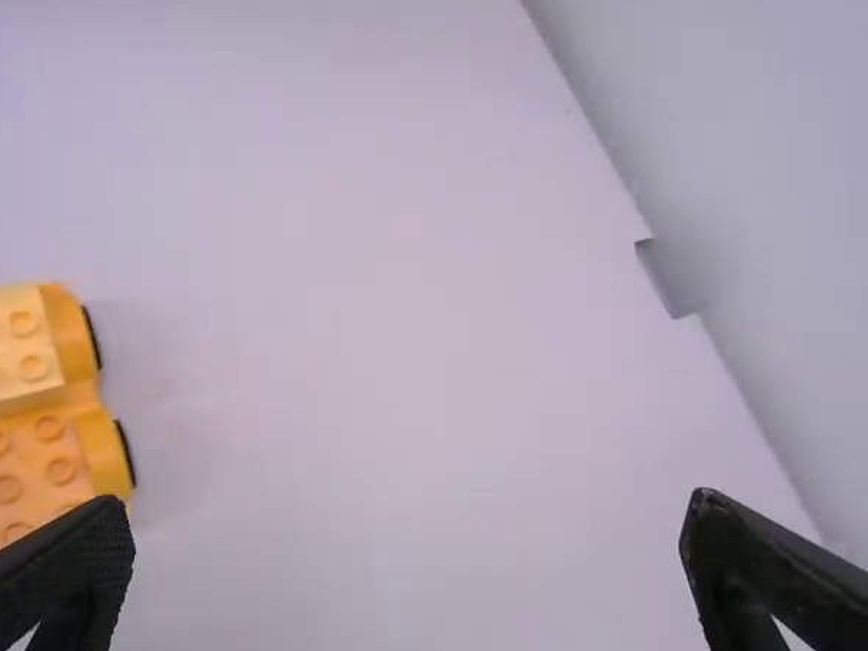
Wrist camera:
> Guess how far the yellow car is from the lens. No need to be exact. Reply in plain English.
The yellow car sits about 8 inches away.
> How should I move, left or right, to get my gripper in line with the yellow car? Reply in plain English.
Confirmed: left.
